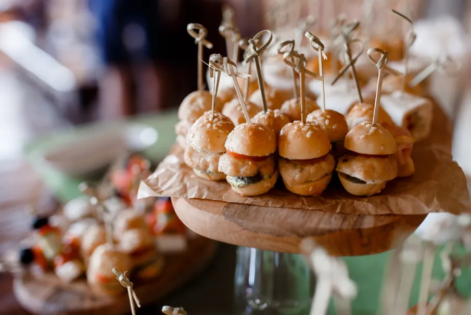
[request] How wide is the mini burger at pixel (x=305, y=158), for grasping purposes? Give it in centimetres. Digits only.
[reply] 4.2
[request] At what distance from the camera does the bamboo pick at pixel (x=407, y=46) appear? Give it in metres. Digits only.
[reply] 0.627
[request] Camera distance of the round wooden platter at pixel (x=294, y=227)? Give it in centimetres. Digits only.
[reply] 47.4
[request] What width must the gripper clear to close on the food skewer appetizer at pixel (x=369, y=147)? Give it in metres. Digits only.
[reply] 0.041
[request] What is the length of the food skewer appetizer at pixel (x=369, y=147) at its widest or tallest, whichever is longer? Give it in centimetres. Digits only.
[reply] 11.3
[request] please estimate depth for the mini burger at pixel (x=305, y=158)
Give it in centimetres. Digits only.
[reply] 50.4
